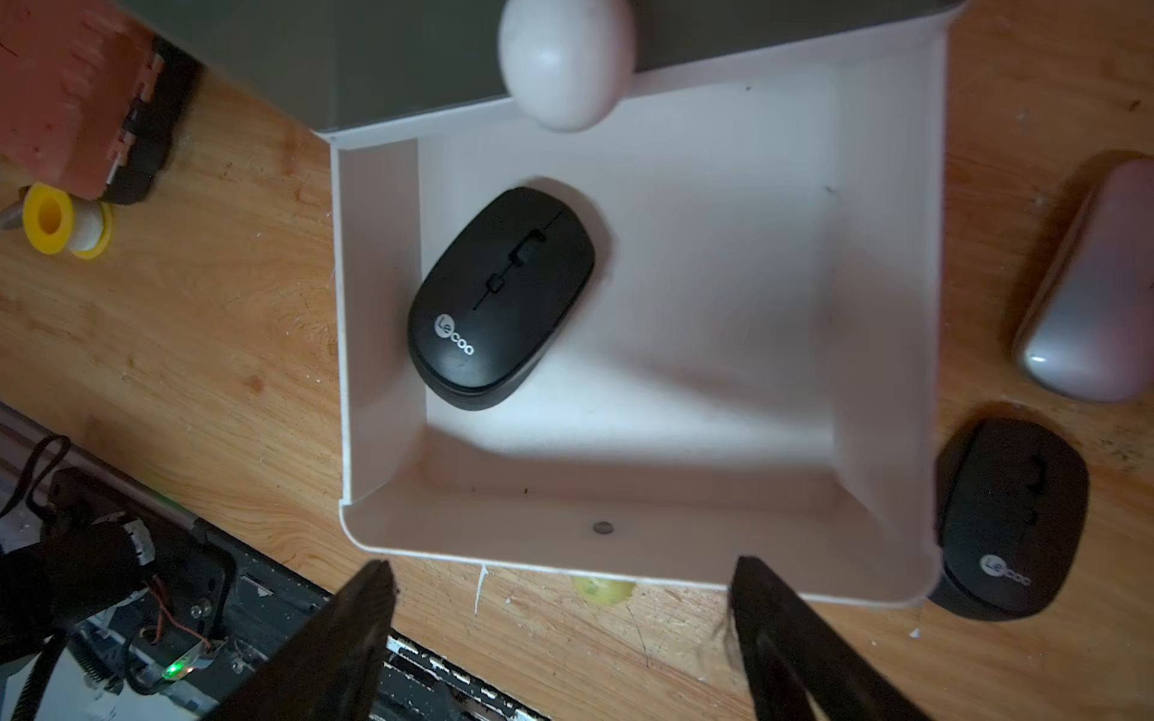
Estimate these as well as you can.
Query: Determine the physical width of the black mouse at (499, 300). In millimeters, please. Roughly is fine.
Result: 58 mm
Query: I need the length of the black mouse at (499, 300). In millimeters, please. Roughly is fine.
Result: 94 mm
Query: How do the black mouse at (499, 300) and the pulled-out drawer at (923, 313) compare, which is closer to the camera?
Result: The pulled-out drawer
